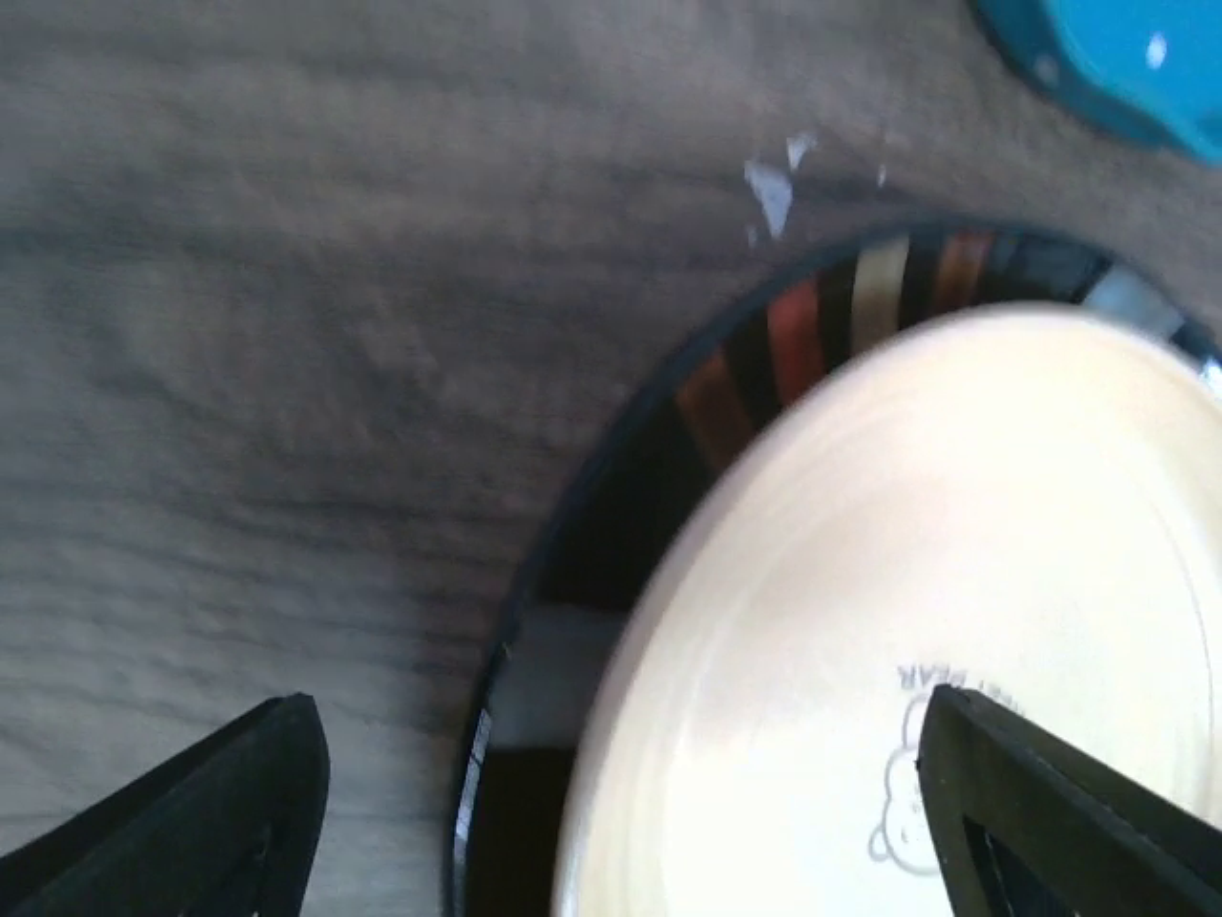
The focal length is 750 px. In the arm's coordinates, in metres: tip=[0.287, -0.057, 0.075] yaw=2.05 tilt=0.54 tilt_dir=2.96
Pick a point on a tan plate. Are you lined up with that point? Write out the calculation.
Tan plate: pixel (829, 616)
Where the gripper would land: (571, 684)
Error right in the image ≈ 0.054 m
Error up in the image ≈ 0.005 m
Image right, in the arm's axes = (cos(yaw), sin(yaw)) = (cos(2.05), sin(2.05)) = (-0.461, 0.887)
Image up, in the arm's axes = (-sin(yaw), cos(yaw)) = (-0.887, -0.461)
Move = error right × image right + error up × image up = 0.054 × (-0.461, 0.887) + 0.005 × (-0.887, -0.461) = (-0.029, 0.046) m
New position = tip + move = (0.287, -0.057) + (-0.029, 0.046) = (0.258, -0.011) m
Length of the move = √((-0.029)² + 0.046²) = 0.054 m
Lined up (within 0.02 m)? 0.054 ≥ 0.02, so no
